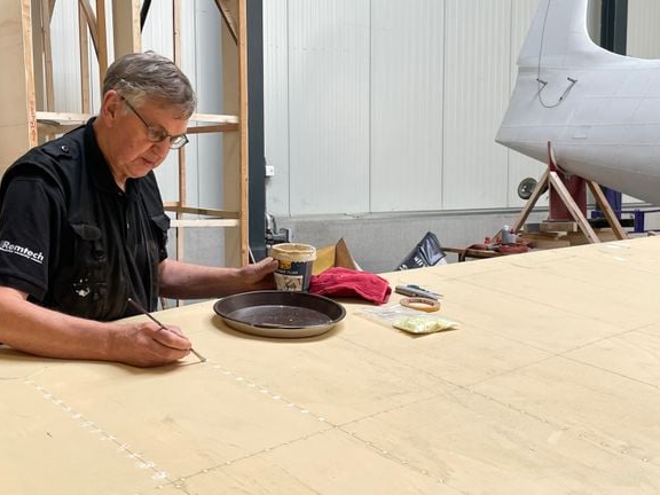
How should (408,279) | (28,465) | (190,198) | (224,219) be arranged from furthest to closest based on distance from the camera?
(190,198) > (224,219) > (408,279) > (28,465)

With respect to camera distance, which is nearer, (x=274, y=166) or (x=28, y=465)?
(x=28, y=465)

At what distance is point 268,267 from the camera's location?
6.36 feet

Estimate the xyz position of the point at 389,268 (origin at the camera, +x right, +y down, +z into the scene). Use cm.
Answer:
(55, 20, 591)

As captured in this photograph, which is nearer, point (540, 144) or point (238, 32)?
point (238, 32)

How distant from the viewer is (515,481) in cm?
88

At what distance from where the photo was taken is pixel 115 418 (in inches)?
40.4

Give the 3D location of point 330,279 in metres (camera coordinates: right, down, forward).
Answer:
(0.00, 0.09, 1.88)

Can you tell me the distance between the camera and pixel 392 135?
19.7 ft

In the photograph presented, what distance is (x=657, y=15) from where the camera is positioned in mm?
7910

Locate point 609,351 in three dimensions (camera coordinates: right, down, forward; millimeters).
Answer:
(641, 238, 1474)

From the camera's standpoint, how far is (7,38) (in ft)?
8.44

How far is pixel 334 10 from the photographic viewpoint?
18.1ft

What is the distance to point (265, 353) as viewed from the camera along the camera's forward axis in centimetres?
138

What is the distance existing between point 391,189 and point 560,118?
1.64 meters

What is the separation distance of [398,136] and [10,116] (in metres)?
3.99

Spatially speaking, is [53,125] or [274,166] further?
[274,166]

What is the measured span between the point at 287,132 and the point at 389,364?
14.1 feet

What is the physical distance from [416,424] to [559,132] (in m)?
4.61

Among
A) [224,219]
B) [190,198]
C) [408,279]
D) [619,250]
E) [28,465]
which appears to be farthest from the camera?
[190,198]

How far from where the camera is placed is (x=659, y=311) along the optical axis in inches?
72.9

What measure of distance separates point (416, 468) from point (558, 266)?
5.60 ft

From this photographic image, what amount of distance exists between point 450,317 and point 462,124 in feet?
16.6
